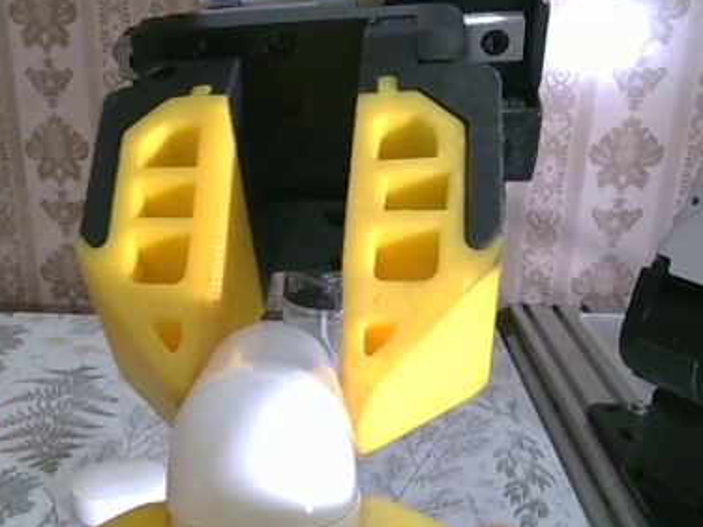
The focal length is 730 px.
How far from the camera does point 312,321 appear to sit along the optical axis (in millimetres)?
547

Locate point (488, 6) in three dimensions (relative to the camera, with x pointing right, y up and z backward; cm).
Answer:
(2.9, 5.4, -16.0)

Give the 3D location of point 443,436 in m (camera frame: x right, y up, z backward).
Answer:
(0.066, -0.127, -0.545)

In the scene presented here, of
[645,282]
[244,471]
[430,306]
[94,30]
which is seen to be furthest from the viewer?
[94,30]

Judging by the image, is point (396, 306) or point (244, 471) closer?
point (244, 471)

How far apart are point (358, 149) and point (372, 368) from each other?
41 millimetres

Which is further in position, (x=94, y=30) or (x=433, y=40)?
(x=94, y=30)

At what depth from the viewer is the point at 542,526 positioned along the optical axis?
45.6 centimetres

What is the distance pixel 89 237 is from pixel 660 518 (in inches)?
17.08

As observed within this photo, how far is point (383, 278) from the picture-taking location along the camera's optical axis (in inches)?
5.00

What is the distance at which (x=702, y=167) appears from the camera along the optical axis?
430 mm

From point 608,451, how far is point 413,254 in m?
0.46

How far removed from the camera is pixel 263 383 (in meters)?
0.08

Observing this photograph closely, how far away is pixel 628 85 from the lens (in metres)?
0.71

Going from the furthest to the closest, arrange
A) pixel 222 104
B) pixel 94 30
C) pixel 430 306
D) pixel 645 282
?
pixel 94 30
pixel 645 282
pixel 222 104
pixel 430 306

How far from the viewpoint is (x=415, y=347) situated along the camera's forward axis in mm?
113

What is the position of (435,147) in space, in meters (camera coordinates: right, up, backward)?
(0.015, 0.020, -0.132)

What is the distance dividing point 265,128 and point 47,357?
54.3cm

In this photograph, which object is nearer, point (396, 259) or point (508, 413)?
point (396, 259)

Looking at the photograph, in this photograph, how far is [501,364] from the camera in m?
0.66

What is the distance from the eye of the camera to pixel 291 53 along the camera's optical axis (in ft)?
0.51

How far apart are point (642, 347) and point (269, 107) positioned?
34.9 cm

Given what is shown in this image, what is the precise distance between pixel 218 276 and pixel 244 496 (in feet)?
0.18
